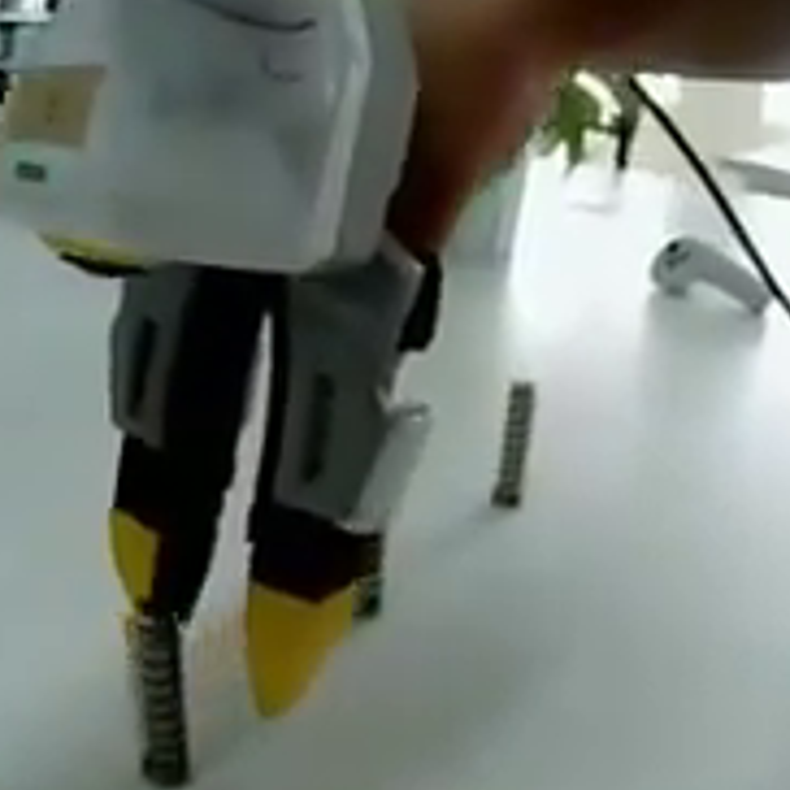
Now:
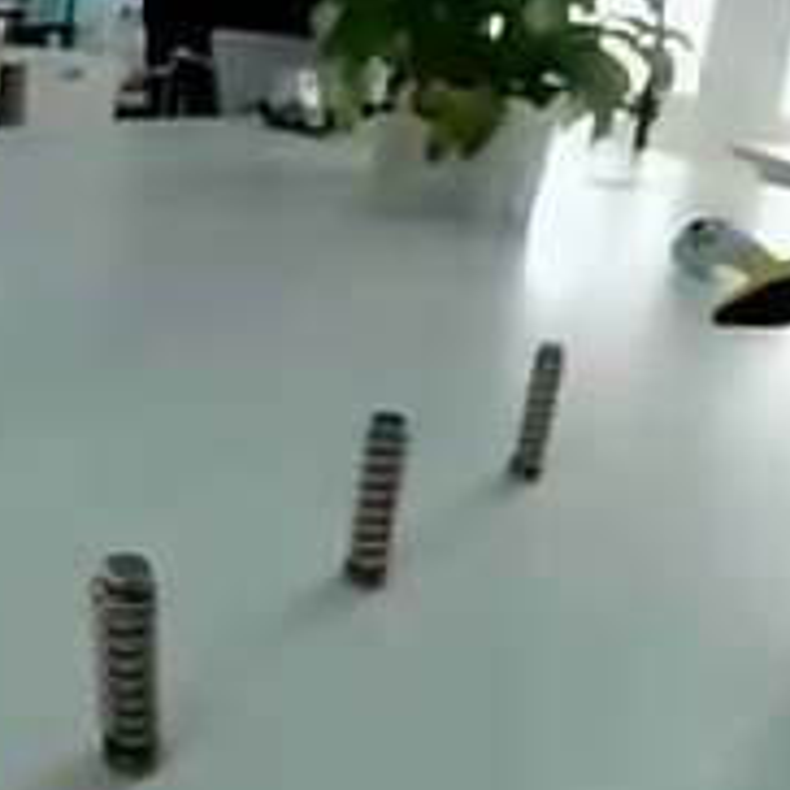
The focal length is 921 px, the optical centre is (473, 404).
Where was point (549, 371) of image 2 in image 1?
[522, 406]
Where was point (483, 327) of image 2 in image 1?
[473, 363]
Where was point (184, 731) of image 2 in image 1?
[213, 750]
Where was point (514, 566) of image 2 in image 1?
[505, 585]
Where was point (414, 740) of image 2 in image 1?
[419, 746]
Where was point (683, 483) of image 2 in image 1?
[663, 497]
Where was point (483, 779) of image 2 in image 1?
[482, 776]
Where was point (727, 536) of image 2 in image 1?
[705, 543]
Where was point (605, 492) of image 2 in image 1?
[589, 511]
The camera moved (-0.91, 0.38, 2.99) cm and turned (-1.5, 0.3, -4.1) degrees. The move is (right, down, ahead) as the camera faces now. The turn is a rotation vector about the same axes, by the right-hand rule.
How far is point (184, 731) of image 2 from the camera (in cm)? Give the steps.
In image 1: (213, 750)
Lens distortion: too large to triangulate
Estimated depth ~ 22.4 cm
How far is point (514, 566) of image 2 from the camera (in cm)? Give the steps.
In image 1: (505, 585)
Lens distortion: small
Corrected for the turn = (505, 585) rotated by (1.5, -0.3, 4.1) degrees = (488, 562)
Disparity in x = 488 - 514 = -26 px
Pixels from centre = 488 - 473 = 15 px
Depth = (focal length * move right - pixels from centre * move ahead) / disparity = (921 * (-0.91) - 15 * 2.99) / (-26) = (-838.11 - 44.85) / (-26) = -882.96 / (-26) = 34.0 cm
